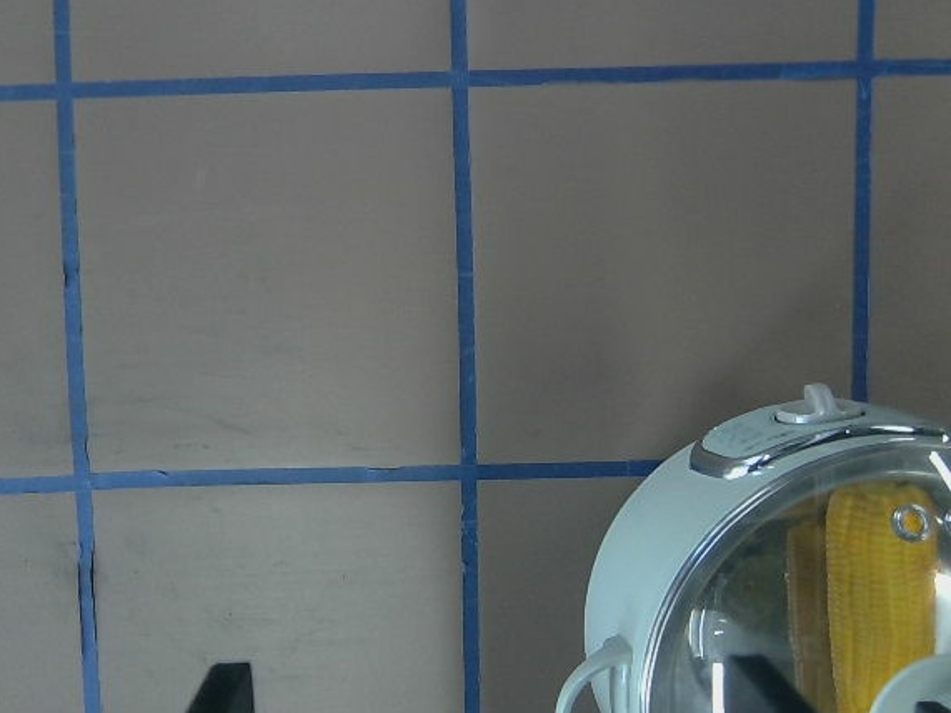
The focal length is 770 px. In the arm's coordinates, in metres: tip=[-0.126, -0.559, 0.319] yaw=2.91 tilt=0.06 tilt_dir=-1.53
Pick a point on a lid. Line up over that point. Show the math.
Lid: pixel (823, 577)
Where the gripper would land: (452, 471)
Error right in the image ≈ 0.197 m
Error up in the image ≈ -0.049 m
Image right, in the arm's axes = (cos(yaw), sin(yaw)) = (cos(2.91), sin(2.91)) = (-0.973, 0.230)
Image up, in the arm's axes = (-sin(yaw), cos(yaw)) = (-0.230, -0.973)
Move = error right × image right + error up × image up = 0.197 × (-0.973, 0.230) + (-0.049) × (-0.230, -0.973) = (-0.180, 0.093) m
New position = tip + move = (-0.126, -0.559) + (-0.180, 0.093) = (-0.306, -0.466) m
Length of the move = √((-0.180)² + 0.093²) = 0.203 m
Already lined up (within 0.02 m)? 0.203 ≥ 0.02, so no
